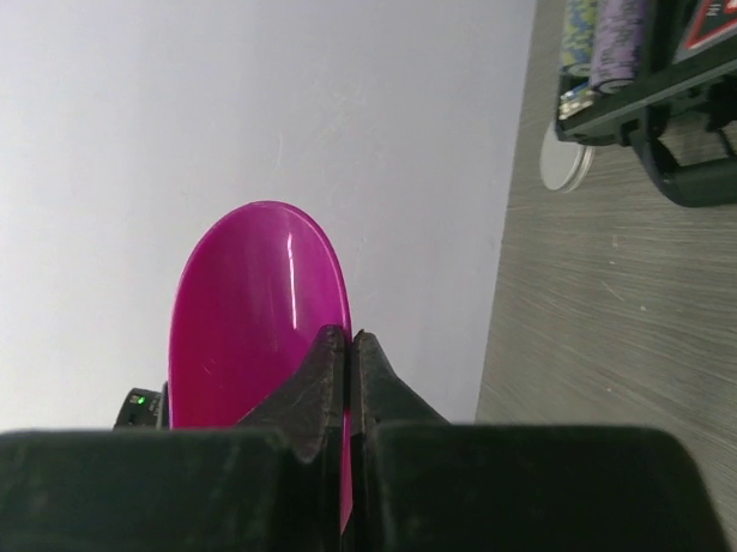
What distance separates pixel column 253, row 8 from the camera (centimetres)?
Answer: About 65.9 centimetres from the camera.
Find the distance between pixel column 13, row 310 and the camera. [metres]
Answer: Looks like 0.659 metres.
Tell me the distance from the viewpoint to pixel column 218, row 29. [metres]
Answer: It's 0.656 metres away.
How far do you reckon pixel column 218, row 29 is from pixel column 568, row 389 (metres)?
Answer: Roughly 0.590 metres in a straight line.
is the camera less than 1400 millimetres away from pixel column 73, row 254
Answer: yes
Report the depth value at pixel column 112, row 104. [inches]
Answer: It's about 25.5 inches away.
